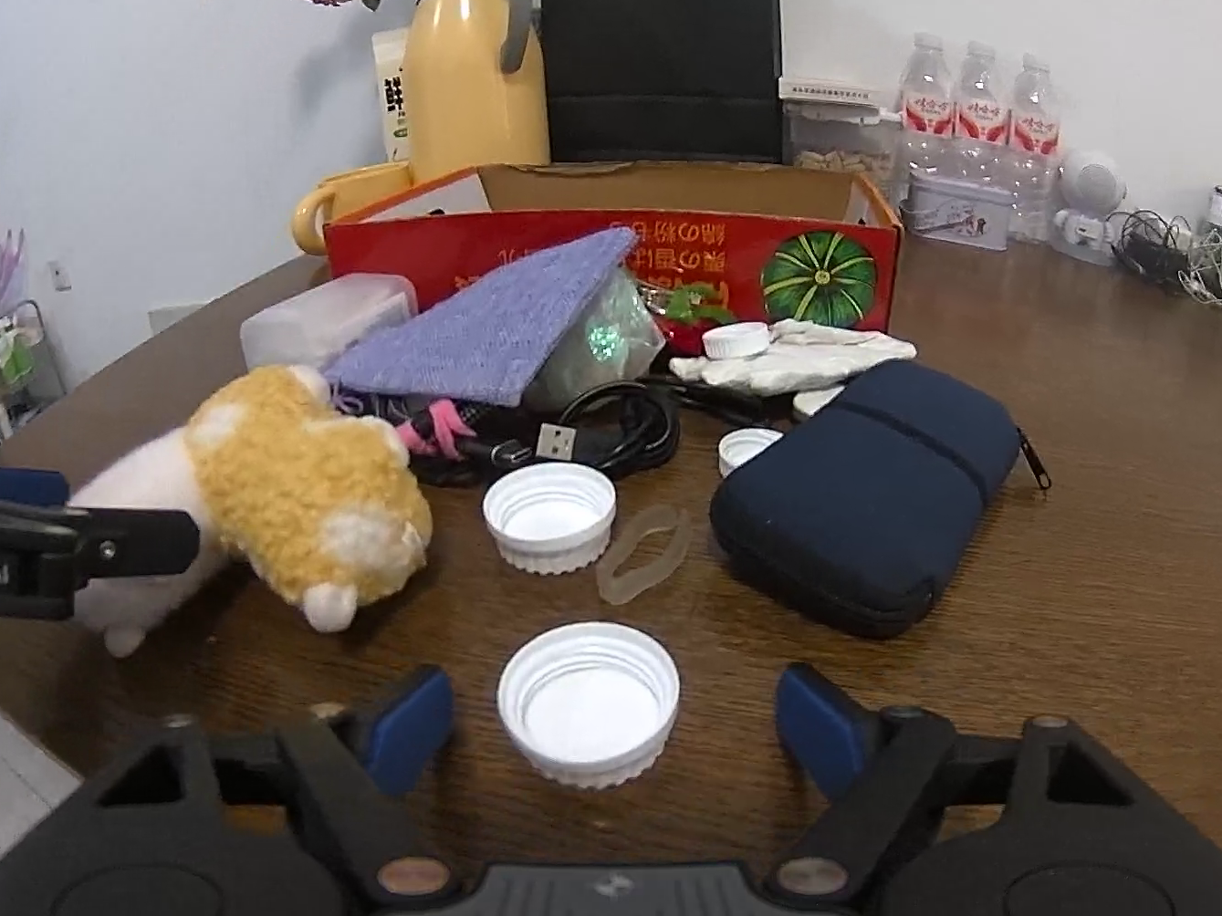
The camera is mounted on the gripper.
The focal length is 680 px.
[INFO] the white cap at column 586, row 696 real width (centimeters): 4
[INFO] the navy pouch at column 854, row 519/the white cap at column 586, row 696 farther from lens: navy pouch
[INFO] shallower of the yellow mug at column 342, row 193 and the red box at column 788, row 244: red box
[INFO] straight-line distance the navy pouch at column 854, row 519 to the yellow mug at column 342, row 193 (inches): 23
